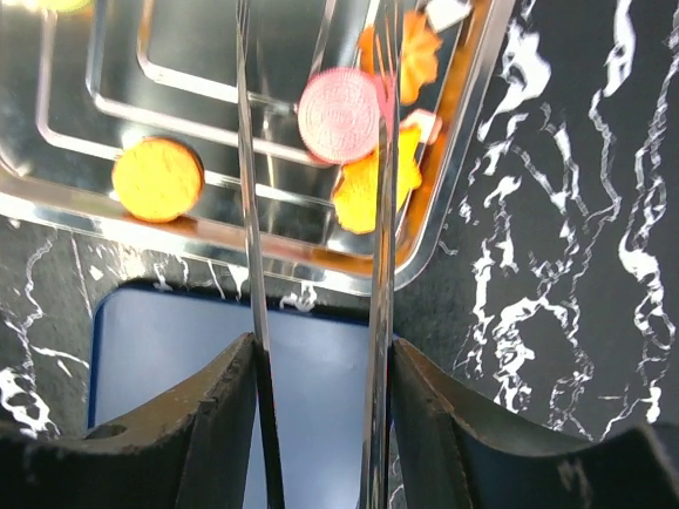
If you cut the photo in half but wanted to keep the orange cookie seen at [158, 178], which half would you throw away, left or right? Right
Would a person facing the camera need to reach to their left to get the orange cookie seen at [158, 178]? No
